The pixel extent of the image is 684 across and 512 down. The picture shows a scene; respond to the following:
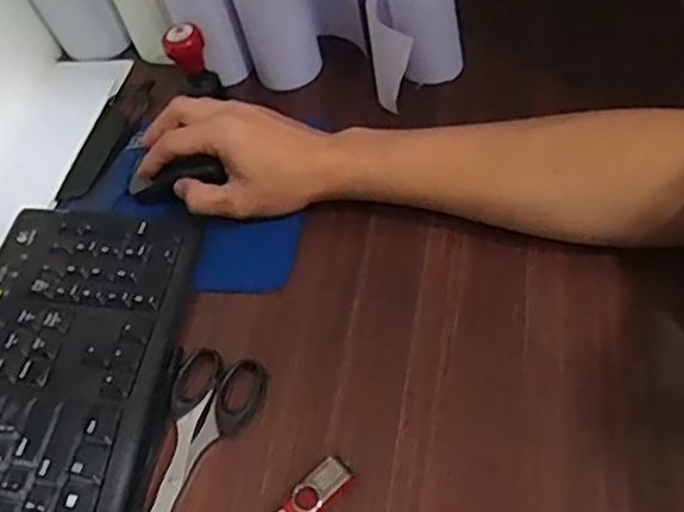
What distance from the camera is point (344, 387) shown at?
1.450 feet

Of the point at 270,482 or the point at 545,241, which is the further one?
the point at 545,241

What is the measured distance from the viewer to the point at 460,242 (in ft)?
1.571

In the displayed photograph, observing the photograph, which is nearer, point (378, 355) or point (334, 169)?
point (378, 355)

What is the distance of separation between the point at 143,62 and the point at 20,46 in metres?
0.117

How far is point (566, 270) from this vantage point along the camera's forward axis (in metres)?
0.468

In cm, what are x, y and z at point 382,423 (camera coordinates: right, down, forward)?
(2.4, 9.9, 42.5)

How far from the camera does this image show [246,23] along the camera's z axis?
1.973 ft

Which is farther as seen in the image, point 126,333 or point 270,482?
point 126,333

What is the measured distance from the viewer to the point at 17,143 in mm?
633

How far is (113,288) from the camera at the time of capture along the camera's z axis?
0.495m

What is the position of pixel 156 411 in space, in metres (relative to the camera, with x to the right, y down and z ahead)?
(-0.117, 0.098, 0.449)

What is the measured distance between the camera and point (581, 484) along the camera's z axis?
1.334ft

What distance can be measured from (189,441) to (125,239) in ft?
0.545

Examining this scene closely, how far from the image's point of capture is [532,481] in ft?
1.342

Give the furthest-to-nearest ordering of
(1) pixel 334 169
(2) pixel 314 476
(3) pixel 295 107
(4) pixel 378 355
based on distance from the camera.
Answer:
(3) pixel 295 107
(1) pixel 334 169
(4) pixel 378 355
(2) pixel 314 476

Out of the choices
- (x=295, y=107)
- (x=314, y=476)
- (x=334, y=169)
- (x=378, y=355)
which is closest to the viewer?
(x=314, y=476)

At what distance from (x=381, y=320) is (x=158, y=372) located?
0.149 meters

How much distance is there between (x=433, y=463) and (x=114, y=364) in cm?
21.2

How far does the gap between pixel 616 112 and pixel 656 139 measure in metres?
0.038

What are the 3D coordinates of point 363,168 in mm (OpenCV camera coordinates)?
(15, -62, 491)

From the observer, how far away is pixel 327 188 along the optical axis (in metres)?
0.505

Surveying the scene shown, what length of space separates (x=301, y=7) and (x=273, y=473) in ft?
1.309
